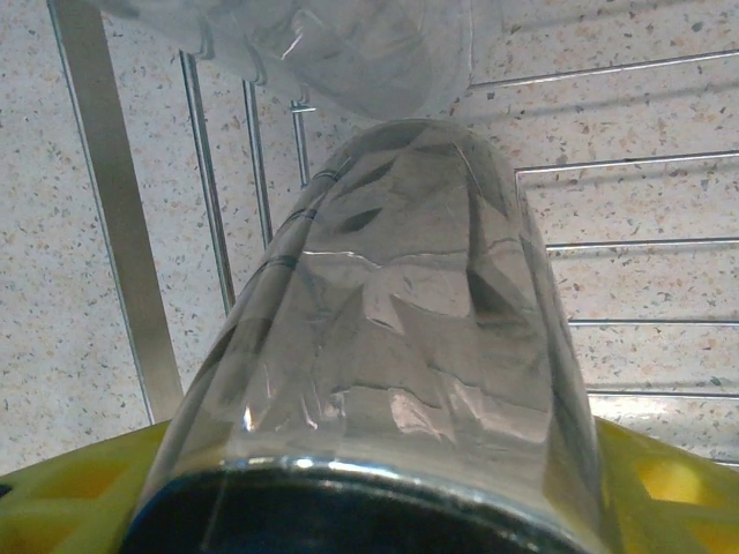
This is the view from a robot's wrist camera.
### Compute the x-y correction (end-effector frame, no approach) needed to point the gripper at the smoky grey cup at [404, 323]. Give it in centimetres. Roughly is fine.
Right 0 cm, then up 3 cm.

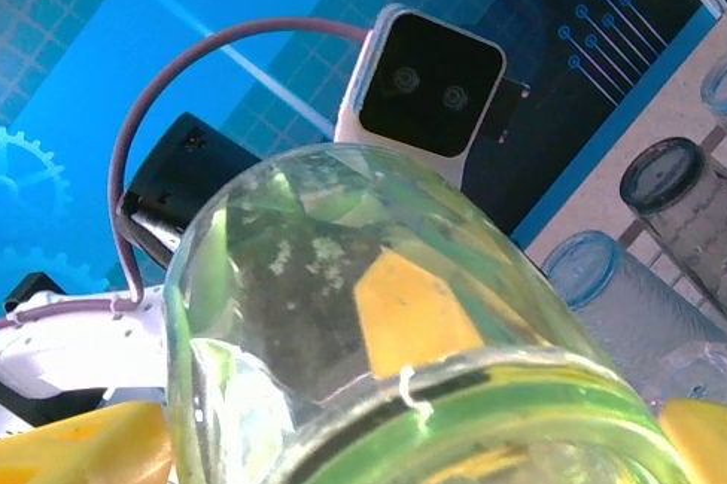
### Compute the x-y correction (end-effector frame, no approach) needed to point the gripper at the green cup at [414, 343]. Give it in centimetres. Roughly is fine.
Right 0 cm, then up 3 cm.

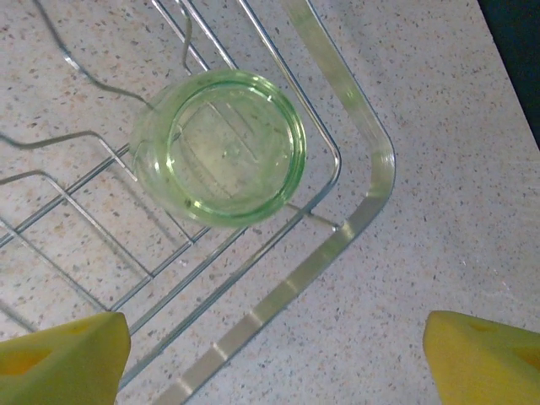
### Compute the x-y correction (end-effector frame, no approach) needed to point the gripper at the green cup. Give it in centimetres. Roughly is fine.
Left 2 cm, then up 4 cm.

